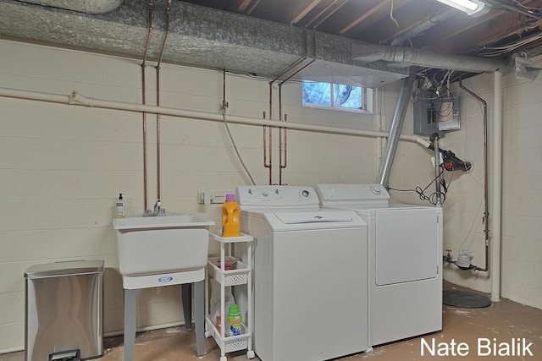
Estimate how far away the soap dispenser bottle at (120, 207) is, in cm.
245.9
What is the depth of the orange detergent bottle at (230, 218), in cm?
227.0
